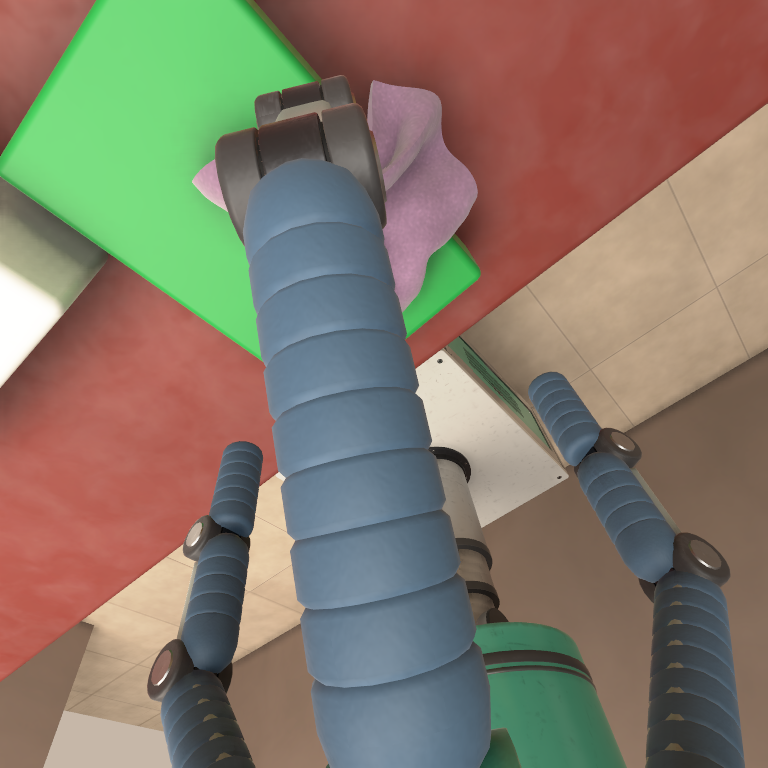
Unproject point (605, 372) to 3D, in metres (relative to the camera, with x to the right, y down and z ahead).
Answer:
(0.655, -0.034, 1.450)

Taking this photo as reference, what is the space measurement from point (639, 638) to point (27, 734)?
193.4 cm

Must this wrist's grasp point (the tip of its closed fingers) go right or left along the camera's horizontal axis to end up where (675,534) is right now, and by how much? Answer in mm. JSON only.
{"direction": "right", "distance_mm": 83}

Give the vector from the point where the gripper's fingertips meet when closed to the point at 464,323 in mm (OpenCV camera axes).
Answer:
(72, -38, 241)

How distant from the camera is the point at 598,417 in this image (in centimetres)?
156.2

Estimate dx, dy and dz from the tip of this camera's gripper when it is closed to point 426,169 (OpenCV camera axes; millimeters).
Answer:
(29, -115, 118)

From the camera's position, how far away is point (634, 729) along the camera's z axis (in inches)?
45.80

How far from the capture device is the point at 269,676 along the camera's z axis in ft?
6.819

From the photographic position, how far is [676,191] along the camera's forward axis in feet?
3.728

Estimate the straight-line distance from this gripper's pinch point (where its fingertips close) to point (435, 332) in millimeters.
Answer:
250

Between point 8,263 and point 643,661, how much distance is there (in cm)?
149.4

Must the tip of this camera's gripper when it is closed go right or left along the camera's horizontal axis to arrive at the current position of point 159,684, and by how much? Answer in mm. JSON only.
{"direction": "left", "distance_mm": 56}

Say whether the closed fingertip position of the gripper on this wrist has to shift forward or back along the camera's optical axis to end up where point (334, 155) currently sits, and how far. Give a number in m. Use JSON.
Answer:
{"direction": "back", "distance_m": 0.121}

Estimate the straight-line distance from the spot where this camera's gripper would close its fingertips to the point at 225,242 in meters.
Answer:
0.174

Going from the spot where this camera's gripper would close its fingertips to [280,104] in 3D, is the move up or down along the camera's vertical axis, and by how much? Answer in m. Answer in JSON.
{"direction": "up", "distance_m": 0.037}

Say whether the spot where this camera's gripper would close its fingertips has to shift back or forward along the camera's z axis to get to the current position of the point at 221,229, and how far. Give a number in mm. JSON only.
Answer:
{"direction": "forward", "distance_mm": 122}

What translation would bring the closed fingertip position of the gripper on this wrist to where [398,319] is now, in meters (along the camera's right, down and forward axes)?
(0.005, 0.007, -0.125)

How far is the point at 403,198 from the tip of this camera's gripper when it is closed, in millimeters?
149

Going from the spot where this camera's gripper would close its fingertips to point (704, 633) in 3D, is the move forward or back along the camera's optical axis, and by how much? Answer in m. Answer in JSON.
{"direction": "back", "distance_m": 0.067}

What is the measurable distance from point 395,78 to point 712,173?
44.99 inches
